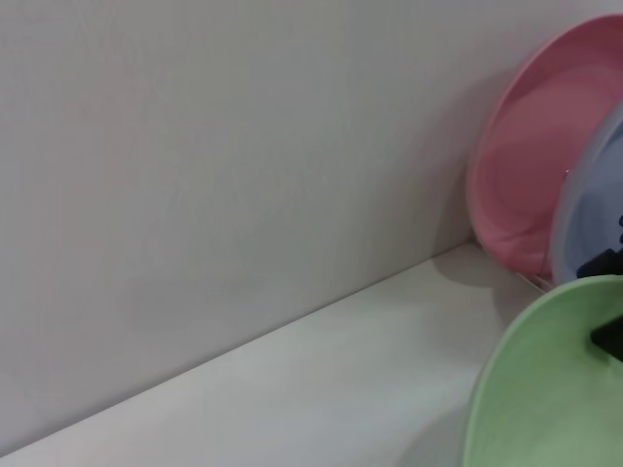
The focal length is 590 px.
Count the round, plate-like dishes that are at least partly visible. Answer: There are three plate-like dishes in view.
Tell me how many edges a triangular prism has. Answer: A triangular prism has nine edges.
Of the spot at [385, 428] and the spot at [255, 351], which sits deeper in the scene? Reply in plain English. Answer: Farther: the spot at [255, 351]
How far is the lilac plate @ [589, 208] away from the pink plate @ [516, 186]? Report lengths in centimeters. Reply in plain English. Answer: Somewhere around 7.3cm.
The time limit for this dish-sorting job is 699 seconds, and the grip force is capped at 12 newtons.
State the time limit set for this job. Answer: The time limit is 699 seconds.
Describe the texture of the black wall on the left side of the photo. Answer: The wall isn't black; it's plain and whitish.
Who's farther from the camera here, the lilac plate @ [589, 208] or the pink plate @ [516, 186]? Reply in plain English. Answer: The more distant is the pink plate.
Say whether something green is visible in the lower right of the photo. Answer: Yes, it is.
